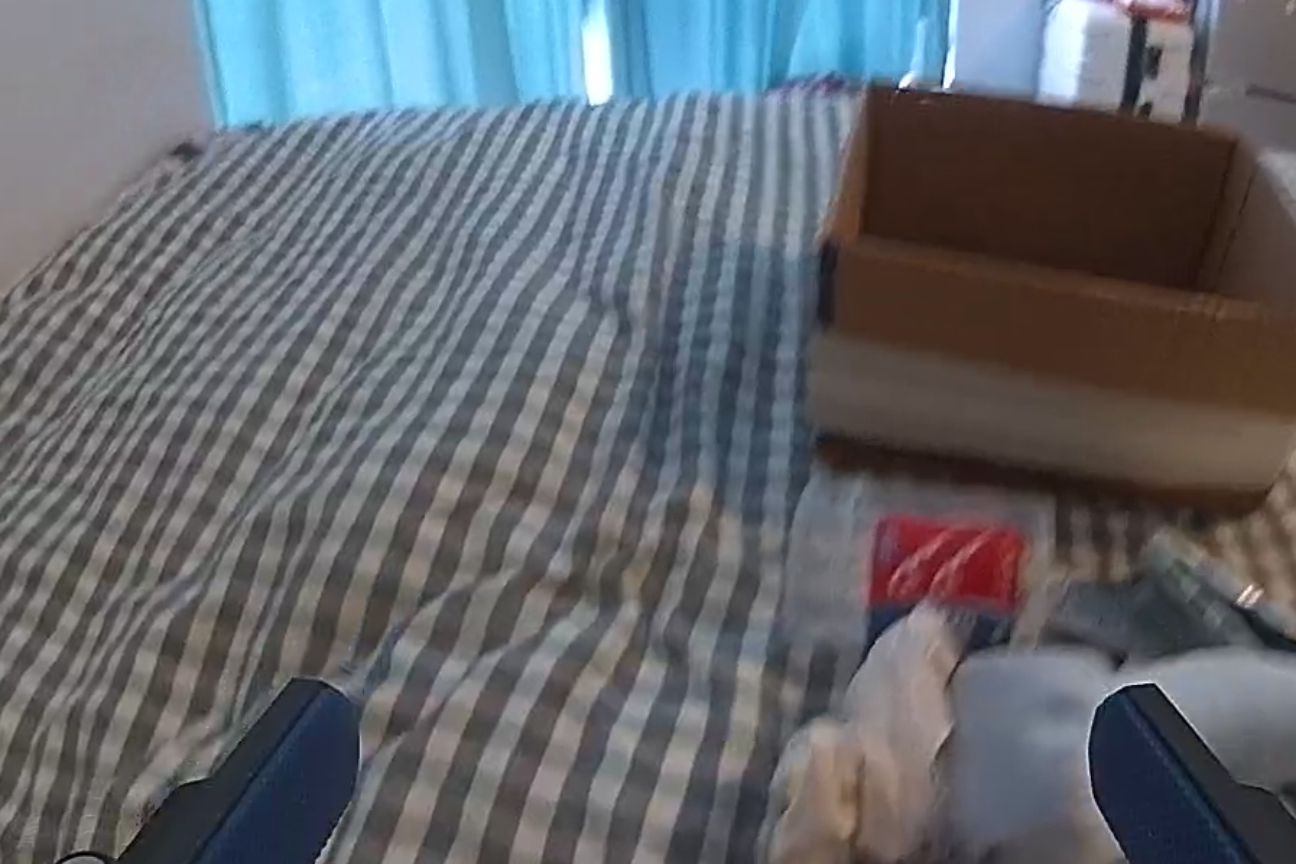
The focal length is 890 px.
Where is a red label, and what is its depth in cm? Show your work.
Position in the image: (945, 568)
Edge pixels: (871, 560), (1021, 569)
Size in the image = sqrt((1021 - 871)**2 + (569 - 560)**2) = 150 px
Physical size ~ 4.9 cm
Depth = focal length * physical size / size in the image = 890 * 4.9 / 150 = 29.1 cm
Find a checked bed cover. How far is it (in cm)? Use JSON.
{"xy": [252, 387], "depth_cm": 41.1}
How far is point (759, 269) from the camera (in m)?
0.49
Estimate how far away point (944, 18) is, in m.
2.05
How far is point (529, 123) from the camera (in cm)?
67.8
